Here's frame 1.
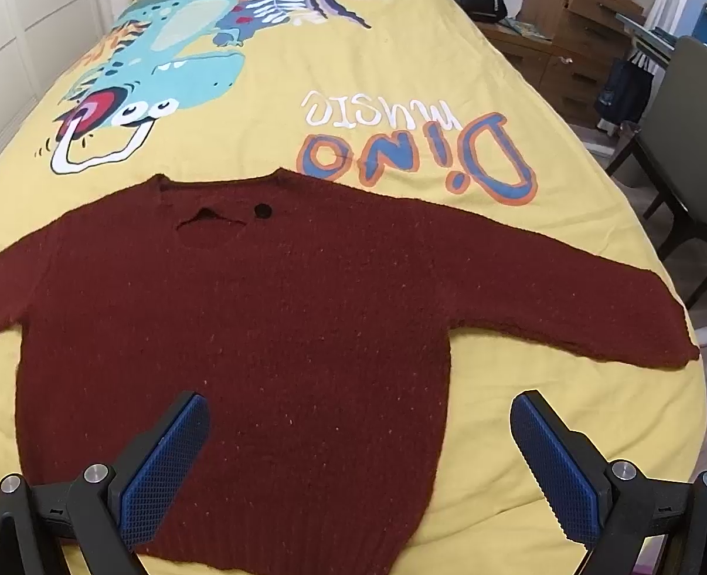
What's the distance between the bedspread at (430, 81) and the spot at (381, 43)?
about 23.8 cm
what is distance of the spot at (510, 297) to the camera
about 36.7 cm
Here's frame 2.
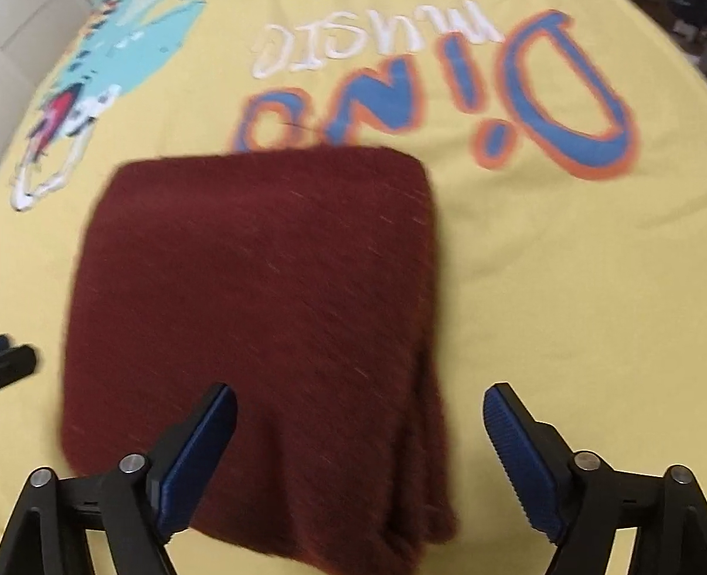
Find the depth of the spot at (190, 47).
about 39.9 cm
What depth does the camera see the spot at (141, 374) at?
about 16.5 cm
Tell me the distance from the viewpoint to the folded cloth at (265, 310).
about 16.4 cm
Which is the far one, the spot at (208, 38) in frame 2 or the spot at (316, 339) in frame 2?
the spot at (208, 38) in frame 2
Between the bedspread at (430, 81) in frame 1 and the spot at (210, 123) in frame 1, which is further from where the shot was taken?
the bedspread at (430, 81) in frame 1
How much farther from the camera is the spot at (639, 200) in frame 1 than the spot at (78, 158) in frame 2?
91.9 cm
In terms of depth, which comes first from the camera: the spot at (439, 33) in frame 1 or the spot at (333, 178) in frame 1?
the spot at (333, 178) in frame 1
